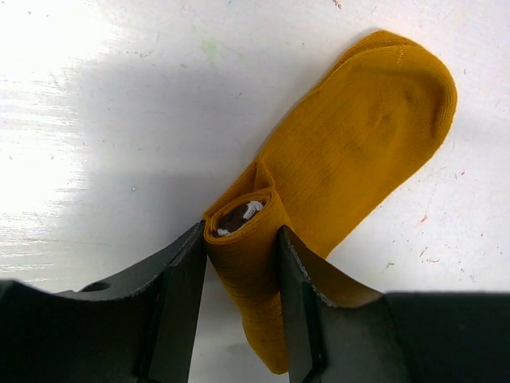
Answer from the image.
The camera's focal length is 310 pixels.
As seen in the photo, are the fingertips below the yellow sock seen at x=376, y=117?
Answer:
Yep.
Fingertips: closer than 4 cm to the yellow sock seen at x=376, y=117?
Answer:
Nope.
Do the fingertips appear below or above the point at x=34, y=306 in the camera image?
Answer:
Above.
